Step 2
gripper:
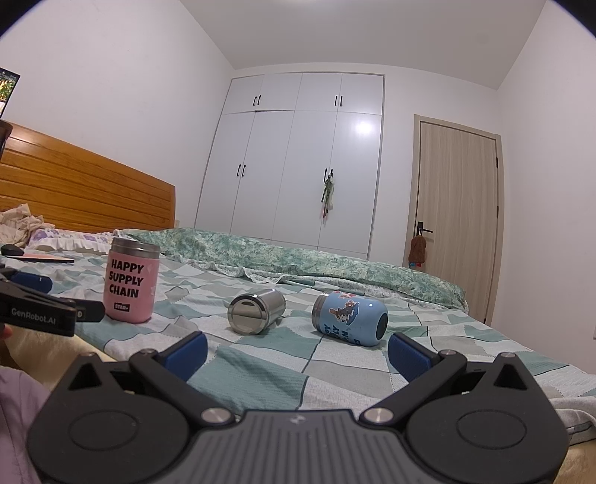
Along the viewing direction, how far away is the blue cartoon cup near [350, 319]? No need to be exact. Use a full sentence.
Seen from the camera, the blue cartoon cup near [350, 319] lies at a depth of 43cm.

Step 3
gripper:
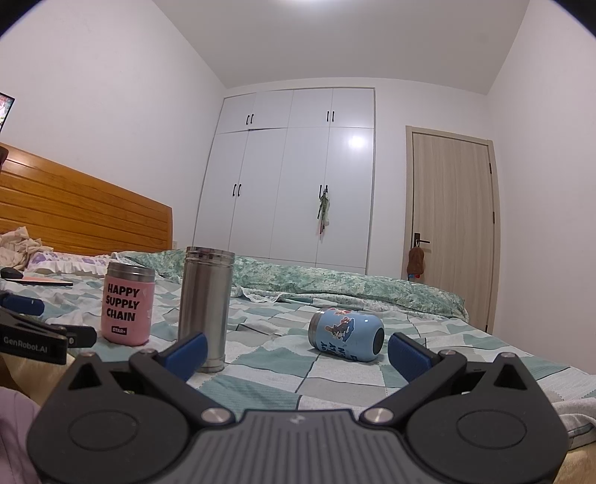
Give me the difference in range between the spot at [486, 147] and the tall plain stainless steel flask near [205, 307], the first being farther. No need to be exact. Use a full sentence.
The depth offset of the spot at [486, 147] relative to the tall plain stainless steel flask near [205, 307] is 174cm.

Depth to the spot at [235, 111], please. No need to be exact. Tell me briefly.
The camera is separated from the spot at [235, 111] by 272cm.

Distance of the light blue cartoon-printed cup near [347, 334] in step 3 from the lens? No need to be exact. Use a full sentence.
The light blue cartoon-printed cup near [347, 334] in step 3 has a depth from the camera of 43cm.

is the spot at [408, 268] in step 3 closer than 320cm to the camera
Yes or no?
yes

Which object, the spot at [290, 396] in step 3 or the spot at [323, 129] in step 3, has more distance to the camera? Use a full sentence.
Between the spot at [290, 396] in step 3 and the spot at [323, 129] in step 3, the more distant from the lens is the spot at [323, 129] in step 3.

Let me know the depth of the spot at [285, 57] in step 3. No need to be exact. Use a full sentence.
The estimated depth of the spot at [285, 57] in step 3 from the camera is 226cm.

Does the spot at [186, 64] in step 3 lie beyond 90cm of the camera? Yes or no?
yes

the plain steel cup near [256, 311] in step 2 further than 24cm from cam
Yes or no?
yes

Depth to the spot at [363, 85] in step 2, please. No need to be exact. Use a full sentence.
Along the camera's viewing axis, the spot at [363, 85] in step 2 is 229cm out.

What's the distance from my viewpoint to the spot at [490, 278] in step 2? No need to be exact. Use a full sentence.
Along the camera's viewing axis, the spot at [490, 278] in step 2 is 201cm out.

